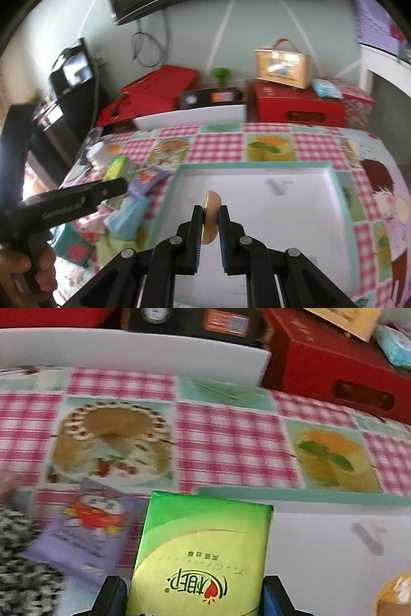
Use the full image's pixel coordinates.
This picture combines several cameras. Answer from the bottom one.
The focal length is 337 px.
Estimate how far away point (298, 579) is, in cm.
25.6
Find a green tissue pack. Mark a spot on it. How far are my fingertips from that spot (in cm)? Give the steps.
Where the fingertips would meet: at (188, 586), depth: about 13.1 cm
Green tissue pack: at (199, 579), depth: about 11.2 cm
Ahead = object depth - fingertip depth = 11.2 - 13.1 = -1.9 cm
Right of the fingertips: about 0.4 cm
Down from the fingertips: about -0.7 cm
Straight-line distance = sqrt(ahead^2 + right^2 + down^2) = sqrt((-1.9)^2 + 0.4^2 + (-0.7)^2) = 2.1 cm
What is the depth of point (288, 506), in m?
0.287
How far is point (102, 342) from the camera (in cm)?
38.8
